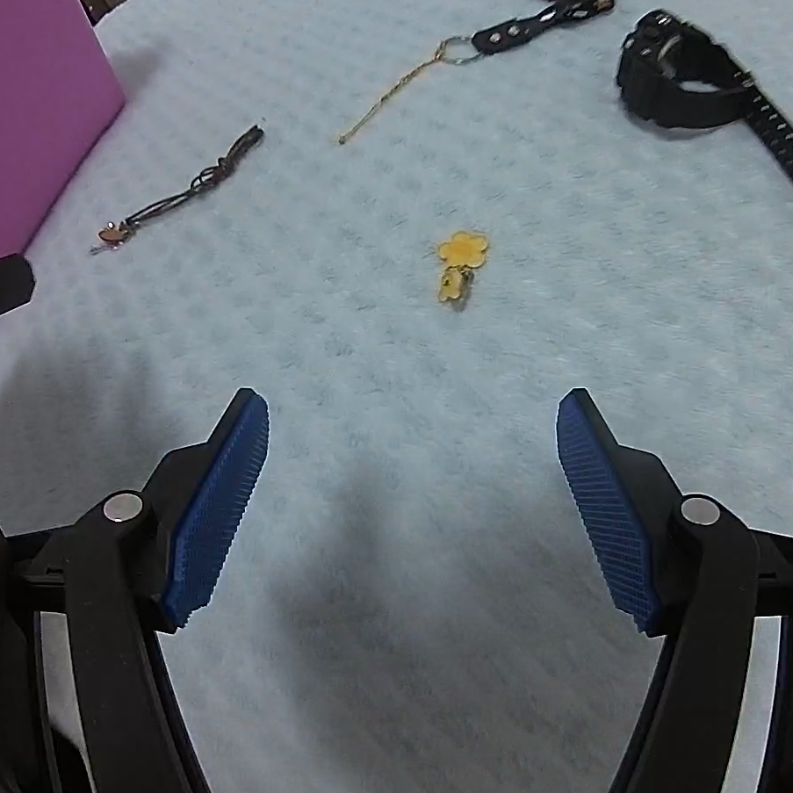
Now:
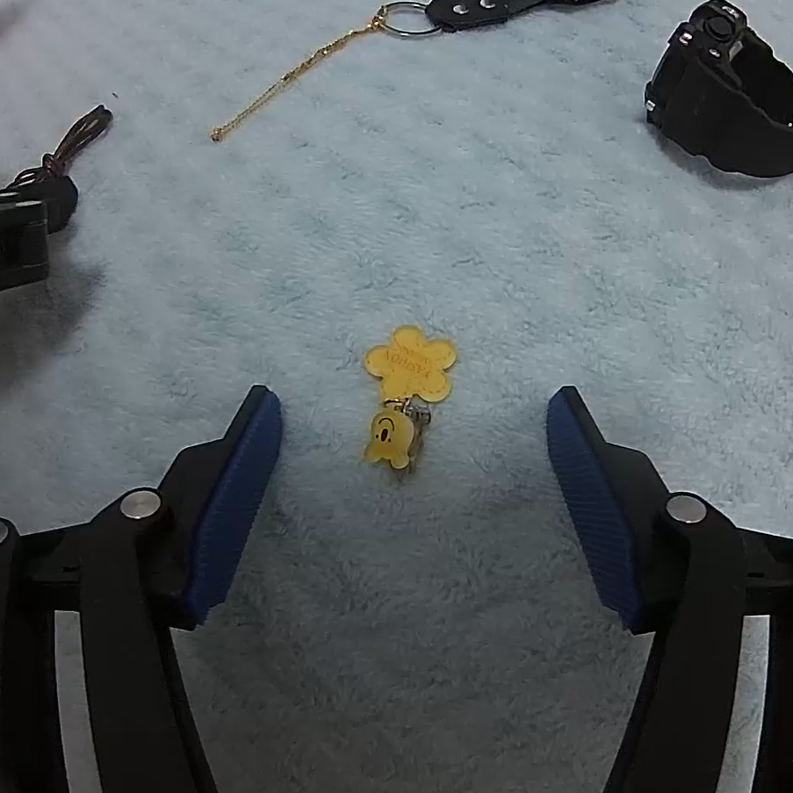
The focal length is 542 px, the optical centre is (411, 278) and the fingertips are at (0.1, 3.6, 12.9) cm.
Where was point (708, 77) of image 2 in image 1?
[642, 68]
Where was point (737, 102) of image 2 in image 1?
[663, 82]
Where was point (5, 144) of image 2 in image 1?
[180, 157]
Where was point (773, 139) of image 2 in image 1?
[695, 102]
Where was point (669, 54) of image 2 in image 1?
[623, 54]
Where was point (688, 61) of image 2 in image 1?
[631, 58]
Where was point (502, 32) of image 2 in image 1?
[526, 50]
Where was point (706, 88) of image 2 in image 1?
[643, 75]
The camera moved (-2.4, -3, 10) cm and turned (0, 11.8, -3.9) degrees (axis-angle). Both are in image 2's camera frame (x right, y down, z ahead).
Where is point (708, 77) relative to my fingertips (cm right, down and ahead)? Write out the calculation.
In image 1: (642, 68)
Lens distortion: noticeable, but triangulation still works here
With the camera's turn undone = (642, 68) rotated by (0, -11.8, 3.9) degrees = (532, 93)
Shift in x = 532 − 708 = -176 px
Pixels from centre = 532 − 411 = 121 px
Depth = (focal length × move right − pixels from centre × move ahead) / shift = (542 × (-2.4) − 121 × 10) / (-176) = (-1300.8 − 1210) / (-176) = -2510.8 / (-176) = 14.3 cm
Right of the camera ≈ 9.3 cm
Down from the camera ≈ -6.3 cm
Offset = (right, down, depth) − fingertips = (9.3, -6.3, 14.3) − (0.1, 3.6, 12.9) = (9.2, -9.9, 1.4) cm
Between the fingers? no
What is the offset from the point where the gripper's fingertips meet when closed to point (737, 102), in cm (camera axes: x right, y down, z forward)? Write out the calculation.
In image 1: (663, 82)
Lens distortion: noticeable, but triangulation still works here
With the camera's turn undone = (663, 82) rotated by (0, -11.8, 3.9) degrees = (549, 109)
Shift in x = 549 − 737 = -188 px
Pixels from centre = 549 − 411 = 138 px
Depth = (focal length × move right − pixels from centre × move ahead) / shift = (542 × (-2.4) − 138 × 10) / (-188) = (-1300.8 − 1380) / (-188) = -2680.8 / (-188) = 14.3 cm
Right of the camera ≈ 10.4 cm
Down from the camera ≈ -5.6 cm
Offset = (right, down, depth) − fingertips = (10.4, -5.6, 14.3) − (0.1, 3.6, 12.9) = (10.3, -9.2, 1.4) cm
Between the fingers? no
